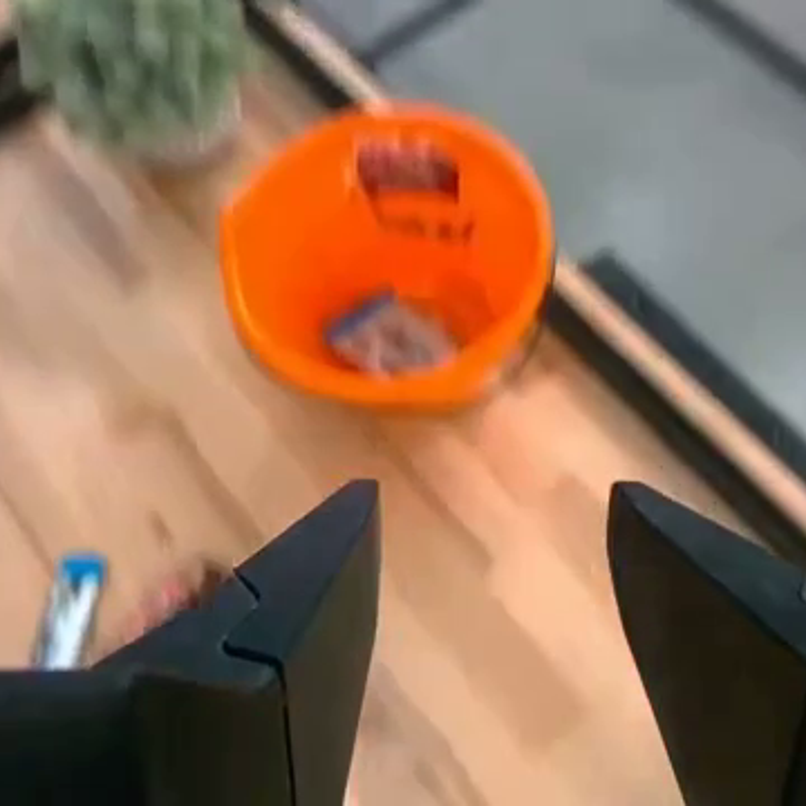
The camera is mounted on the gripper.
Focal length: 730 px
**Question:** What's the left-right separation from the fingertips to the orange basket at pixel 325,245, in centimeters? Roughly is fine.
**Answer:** left by 8 centimeters

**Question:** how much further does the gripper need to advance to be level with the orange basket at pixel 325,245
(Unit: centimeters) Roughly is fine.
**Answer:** 36 centimeters

